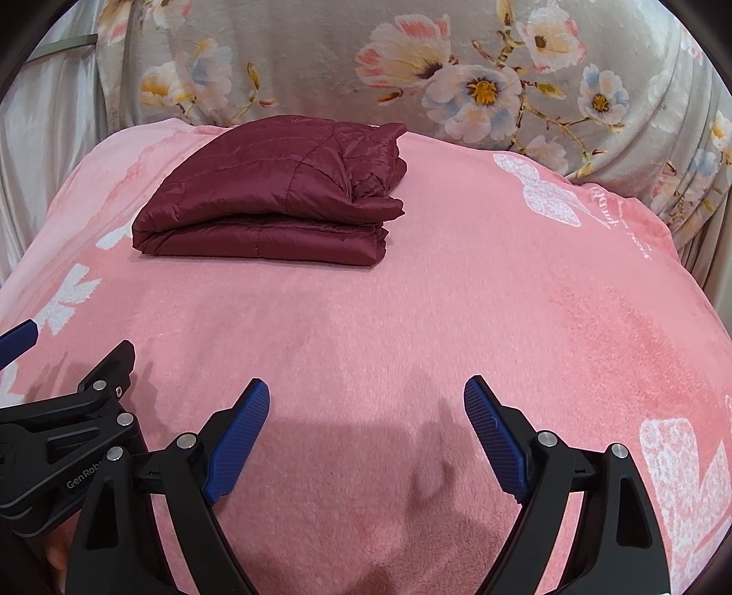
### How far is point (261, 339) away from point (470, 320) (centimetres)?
Roughly 13.7 centimetres in a straight line.

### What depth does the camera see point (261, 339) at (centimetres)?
Close to 16.2 centimetres.

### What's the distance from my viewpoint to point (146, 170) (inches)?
The camera is 13.6 inches from point (146, 170).

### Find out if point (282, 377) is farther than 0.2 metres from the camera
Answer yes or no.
No.

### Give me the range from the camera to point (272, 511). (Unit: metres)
Its depth is about 0.093 metres.

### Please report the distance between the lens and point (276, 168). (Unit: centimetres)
I'd say 20.1 centimetres.

